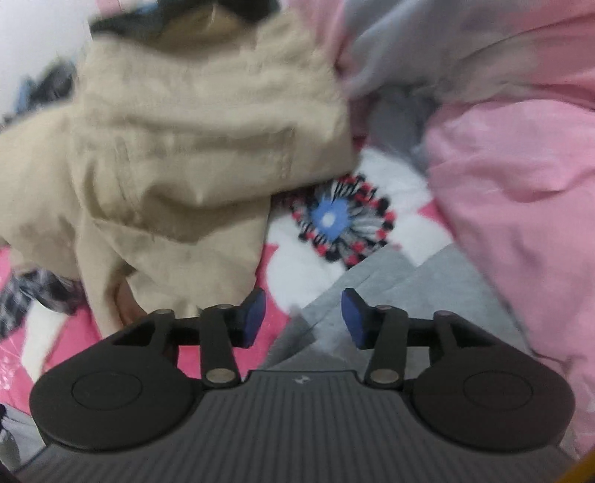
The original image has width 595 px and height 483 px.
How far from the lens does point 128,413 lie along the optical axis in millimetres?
39

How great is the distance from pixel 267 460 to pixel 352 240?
0.194 m

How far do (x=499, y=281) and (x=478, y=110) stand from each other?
123 millimetres

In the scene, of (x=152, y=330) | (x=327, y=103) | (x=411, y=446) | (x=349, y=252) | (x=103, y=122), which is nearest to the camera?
(x=411, y=446)

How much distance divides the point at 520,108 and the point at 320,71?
137mm

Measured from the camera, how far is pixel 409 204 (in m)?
0.231

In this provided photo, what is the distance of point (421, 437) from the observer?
3.7 centimetres

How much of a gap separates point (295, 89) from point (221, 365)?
0.170 m

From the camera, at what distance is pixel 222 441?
37 millimetres

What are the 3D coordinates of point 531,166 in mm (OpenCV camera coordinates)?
(155, -51, 135)

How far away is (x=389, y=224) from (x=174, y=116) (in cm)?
18.1

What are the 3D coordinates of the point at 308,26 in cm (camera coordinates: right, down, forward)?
(0.4, -16.0, 16.1)

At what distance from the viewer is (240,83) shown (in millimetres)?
164

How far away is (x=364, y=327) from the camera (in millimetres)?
98

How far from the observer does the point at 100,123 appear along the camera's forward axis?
0.414 ft

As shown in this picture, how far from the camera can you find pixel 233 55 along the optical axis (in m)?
0.161

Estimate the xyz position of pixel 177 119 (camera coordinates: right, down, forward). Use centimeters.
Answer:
(-7.5, -7.3, 14.3)

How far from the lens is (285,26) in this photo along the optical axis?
0.162 metres

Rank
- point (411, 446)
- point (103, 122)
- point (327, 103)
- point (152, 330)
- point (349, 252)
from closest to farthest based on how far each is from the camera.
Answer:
point (411, 446) < point (152, 330) < point (103, 122) < point (327, 103) < point (349, 252)

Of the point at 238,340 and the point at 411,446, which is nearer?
the point at 411,446

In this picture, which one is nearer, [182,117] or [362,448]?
[362,448]

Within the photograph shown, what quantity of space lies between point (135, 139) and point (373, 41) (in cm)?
15.6

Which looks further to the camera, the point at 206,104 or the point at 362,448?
the point at 206,104
